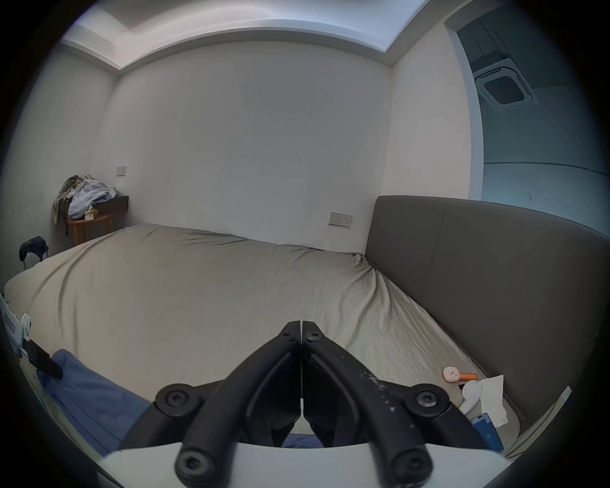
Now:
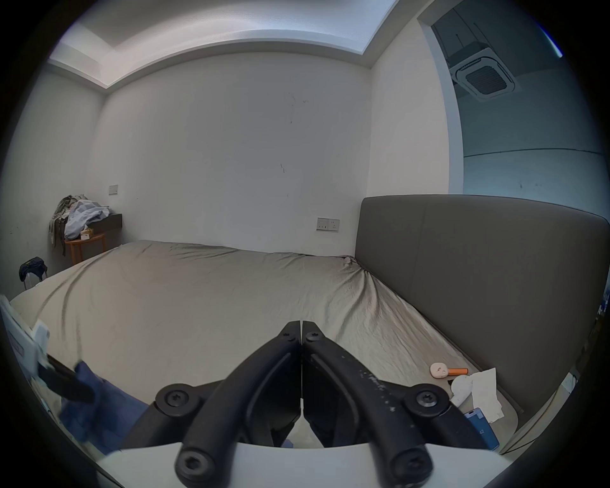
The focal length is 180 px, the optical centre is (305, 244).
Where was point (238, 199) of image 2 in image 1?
[251, 187]
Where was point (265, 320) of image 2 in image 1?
[278, 315]
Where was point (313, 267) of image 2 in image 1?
[324, 262]
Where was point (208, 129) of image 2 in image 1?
[224, 114]
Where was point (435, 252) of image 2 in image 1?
[452, 256]
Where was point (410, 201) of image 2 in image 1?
[430, 203]
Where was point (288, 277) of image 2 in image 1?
[299, 270]
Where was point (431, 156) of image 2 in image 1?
[452, 159]
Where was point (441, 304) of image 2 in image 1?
[454, 309]
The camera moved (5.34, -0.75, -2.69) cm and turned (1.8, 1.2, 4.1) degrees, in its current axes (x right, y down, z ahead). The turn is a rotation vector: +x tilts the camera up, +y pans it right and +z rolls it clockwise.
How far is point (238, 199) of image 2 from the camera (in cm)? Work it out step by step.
Same point in image 1: (251, 187)
Lens distortion: small
Without the rotation = (251, 187) rotated by (-1.8, -1.2, -4.1) degrees = (244, 197)
Disparity in x = 244 - 238 = 6 px, too small to triangulate
Depth by eye ≈ 128.2 cm
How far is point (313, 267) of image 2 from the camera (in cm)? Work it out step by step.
Same point in image 1: (324, 262)
Lens distortion: small
Without the rotation = (324, 262) rotated by (-1.8, -1.2, -4.1) degrees = (322, 266)
Disparity in x = 322 - 313 = 9 px, too small to triangulate
Depth by eye ≈ 113.6 cm
